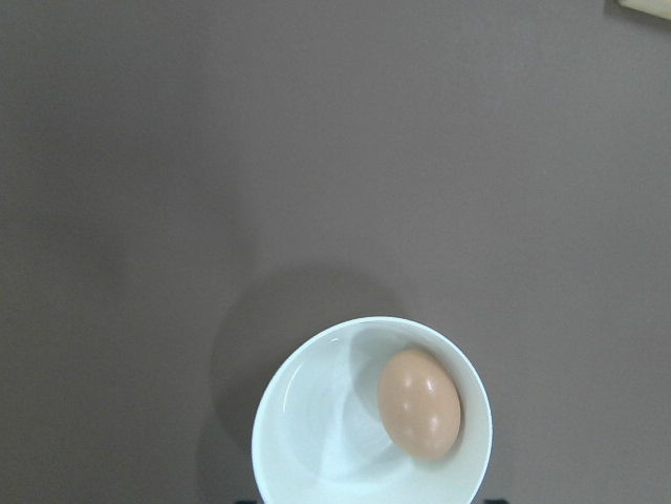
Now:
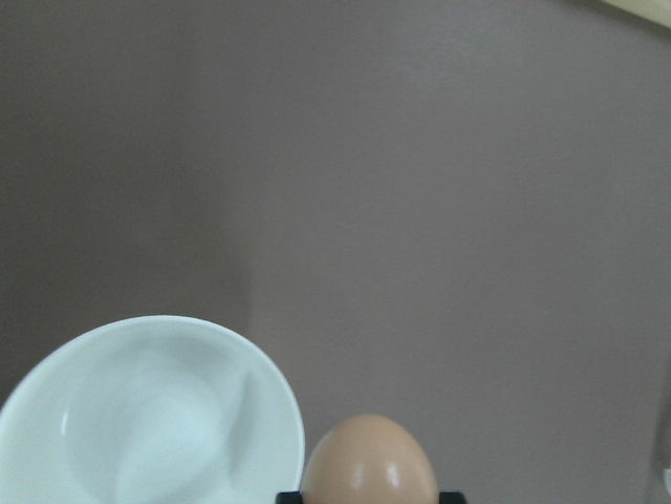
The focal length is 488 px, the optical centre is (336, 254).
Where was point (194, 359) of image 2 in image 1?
[380, 353]
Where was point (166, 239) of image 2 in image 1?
[355, 254]
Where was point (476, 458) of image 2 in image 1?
[614, 444]
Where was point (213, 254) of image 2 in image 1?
[391, 265]
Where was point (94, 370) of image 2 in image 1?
[305, 362]
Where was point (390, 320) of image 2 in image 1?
[537, 320]
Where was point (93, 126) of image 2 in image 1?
[299, 164]
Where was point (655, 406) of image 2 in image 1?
out of view
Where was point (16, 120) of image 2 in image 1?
[243, 162]
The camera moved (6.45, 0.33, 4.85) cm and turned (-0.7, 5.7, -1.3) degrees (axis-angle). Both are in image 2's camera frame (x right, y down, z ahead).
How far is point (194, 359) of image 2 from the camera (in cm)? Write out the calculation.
Same point in image 1: (380, 353)
Lens distortion: small
Without the rotation = (380, 353) rotated by (0.7, -5.7, 1.3) degrees = (329, 347)
Shift in x = 329 - 194 = 135 px
Pixels from centre = 329 - 336 = -7 px
Depth = (focal length * move right - pixels from centre * move ahead) / shift = (488 * 6.45 - (-7) * 4.85) / 135 = (3147.6 - (-33.95)) / 135 = 3181.55 / 135 = 23.6 cm
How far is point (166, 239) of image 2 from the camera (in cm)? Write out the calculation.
Same point in image 1: (355, 254)
Lens distortion: small
Without the rotation = (355, 254) rotated by (0.7, -5.7, 1.3) degrees = (306, 248)
Shift in x = 306 - 166 = 140 px
Pixels from centre = 306 - 336 = -30 px
Depth = (focal length * move right - pixels from centre * move ahead) / shift = (488 * 6.45 - (-30) * 4.85) / 140 = (3147.6 - (-145.5)) / 140 = 3293.1 / 140 = 23.5 cm
